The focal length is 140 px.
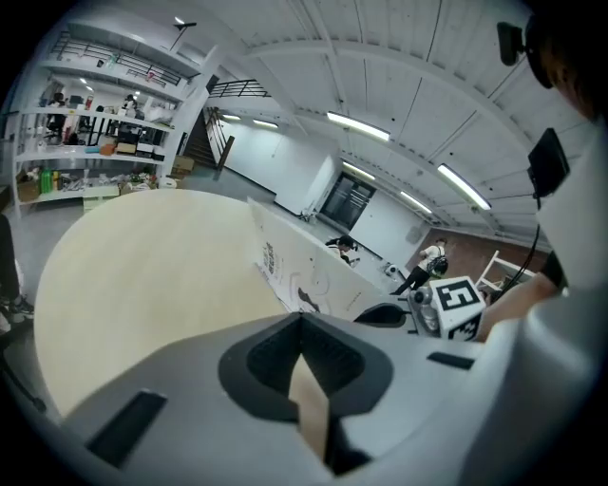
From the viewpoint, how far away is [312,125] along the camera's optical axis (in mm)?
3653

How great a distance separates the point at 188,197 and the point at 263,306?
0.55m

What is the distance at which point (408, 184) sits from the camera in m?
3.90

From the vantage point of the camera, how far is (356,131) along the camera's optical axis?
2570 mm

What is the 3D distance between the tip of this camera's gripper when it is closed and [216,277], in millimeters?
236

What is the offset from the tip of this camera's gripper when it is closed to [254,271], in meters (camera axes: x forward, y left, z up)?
(0.225, 0.124, -0.018)

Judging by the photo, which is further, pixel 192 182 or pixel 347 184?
pixel 347 184

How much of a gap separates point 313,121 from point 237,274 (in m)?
4.17

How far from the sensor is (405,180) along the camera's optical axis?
3.85m

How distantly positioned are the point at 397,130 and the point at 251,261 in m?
3.38

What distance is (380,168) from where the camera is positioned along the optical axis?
4.18m

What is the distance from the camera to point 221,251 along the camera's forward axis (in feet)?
1.11

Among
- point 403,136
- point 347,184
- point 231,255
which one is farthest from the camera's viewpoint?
point 347,184

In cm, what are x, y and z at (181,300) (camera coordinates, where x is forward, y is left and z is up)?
(18.1, 19.3, -9.3)

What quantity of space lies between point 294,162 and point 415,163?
3.51 metres

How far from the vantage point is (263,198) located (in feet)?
14.58

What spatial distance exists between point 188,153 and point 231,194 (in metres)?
2.59

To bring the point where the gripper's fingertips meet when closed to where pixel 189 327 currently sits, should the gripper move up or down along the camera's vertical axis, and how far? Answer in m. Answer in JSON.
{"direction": "down", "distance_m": 0.068}

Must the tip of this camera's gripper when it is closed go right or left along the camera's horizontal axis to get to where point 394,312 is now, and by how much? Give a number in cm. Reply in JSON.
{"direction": "right", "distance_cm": 13.5}

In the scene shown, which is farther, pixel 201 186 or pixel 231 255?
pixel 201 186

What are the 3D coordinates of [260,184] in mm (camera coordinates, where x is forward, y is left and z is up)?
(5030, 1540, 2189)

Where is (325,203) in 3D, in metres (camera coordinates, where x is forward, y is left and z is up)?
(5.782, -0.972, 1.639)

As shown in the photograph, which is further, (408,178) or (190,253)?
(408,178)

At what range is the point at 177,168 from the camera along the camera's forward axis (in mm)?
2008

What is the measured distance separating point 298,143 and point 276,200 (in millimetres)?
2101

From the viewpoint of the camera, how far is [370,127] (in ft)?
6.15

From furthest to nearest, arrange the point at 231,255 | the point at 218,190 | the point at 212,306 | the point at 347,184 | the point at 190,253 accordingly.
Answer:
the point at 347,184 > the point at 218,190 > the point at 231,255 > the point at 190,253 > the point at 212,306
